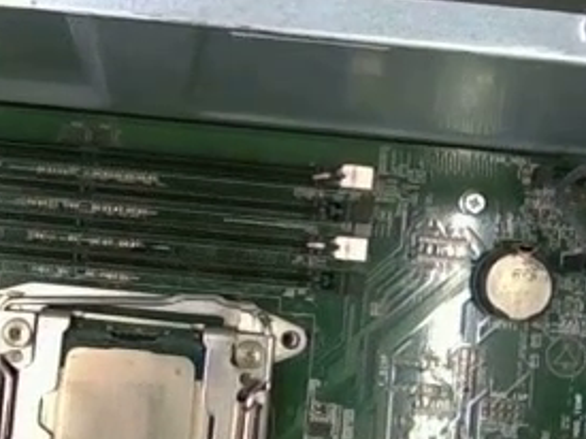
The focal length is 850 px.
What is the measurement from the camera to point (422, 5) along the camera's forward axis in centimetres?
11.4

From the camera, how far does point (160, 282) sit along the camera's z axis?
0.833 feet

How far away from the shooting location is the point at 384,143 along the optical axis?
0.260 m

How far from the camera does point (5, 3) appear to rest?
0.105m

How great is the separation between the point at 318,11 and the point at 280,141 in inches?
5.80

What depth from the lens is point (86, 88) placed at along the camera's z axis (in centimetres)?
21.6

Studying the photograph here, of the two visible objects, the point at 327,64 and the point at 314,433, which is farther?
the point at 314,433

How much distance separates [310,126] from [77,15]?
143mm

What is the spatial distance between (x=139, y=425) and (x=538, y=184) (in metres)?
0.141

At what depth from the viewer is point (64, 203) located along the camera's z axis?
249 millimetres

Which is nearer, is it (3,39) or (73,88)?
(3,39)

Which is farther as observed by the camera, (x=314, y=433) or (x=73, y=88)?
(x=314, y=433)

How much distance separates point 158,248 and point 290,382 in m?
0.057

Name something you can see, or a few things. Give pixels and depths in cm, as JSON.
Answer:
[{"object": "round coin battery", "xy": [516, 282], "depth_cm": 26.7}, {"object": "cpu cover", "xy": [116, 314], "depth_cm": 24.6}]

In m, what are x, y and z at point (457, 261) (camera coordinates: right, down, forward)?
(0.049, 0.012, 0.270)

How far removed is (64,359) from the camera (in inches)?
9.60

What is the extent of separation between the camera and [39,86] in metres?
0.218

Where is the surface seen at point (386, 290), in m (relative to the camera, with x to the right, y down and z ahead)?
(0.027, 0.022, 0.266)
